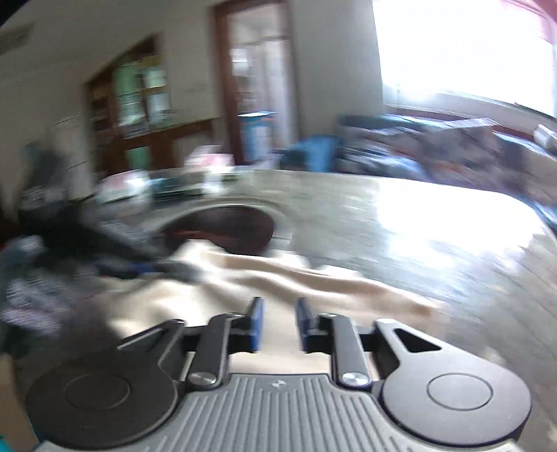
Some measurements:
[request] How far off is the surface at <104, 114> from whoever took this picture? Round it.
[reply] 331 centimeters
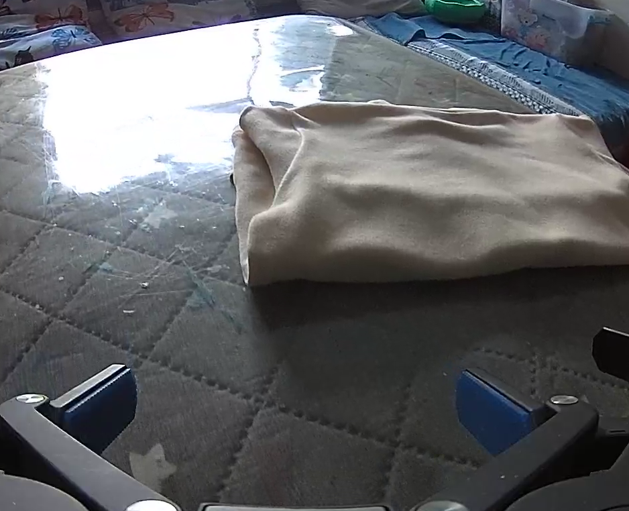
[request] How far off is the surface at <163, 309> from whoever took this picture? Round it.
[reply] 21 centimeters
